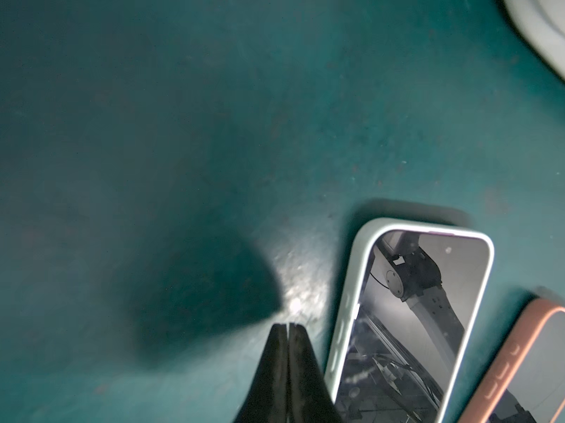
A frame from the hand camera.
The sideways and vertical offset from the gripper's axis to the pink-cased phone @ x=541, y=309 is 14.9 cm right and 2.7 cm down.
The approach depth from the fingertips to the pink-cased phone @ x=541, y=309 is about 3.7 cm.
